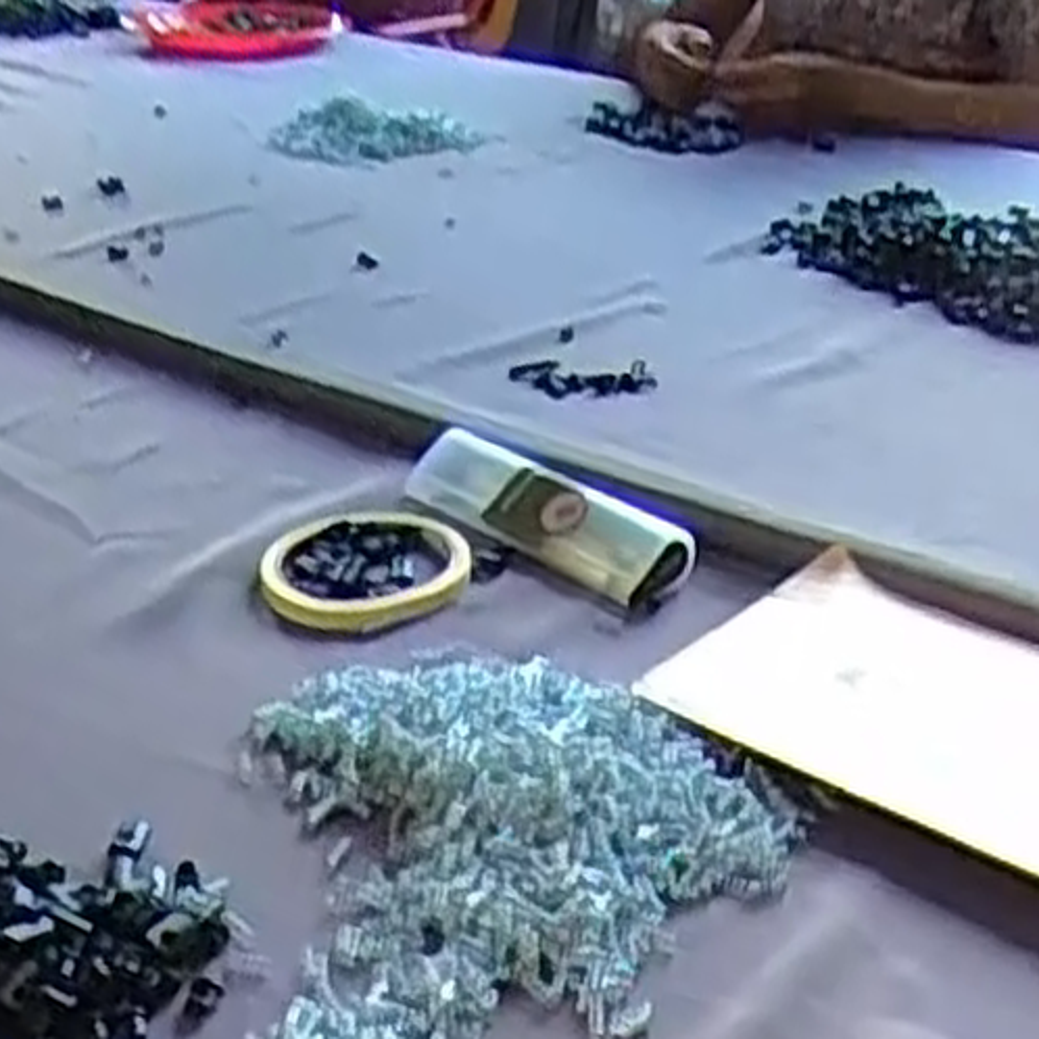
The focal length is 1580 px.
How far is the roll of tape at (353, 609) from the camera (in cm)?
70.4
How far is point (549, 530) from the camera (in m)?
0.724
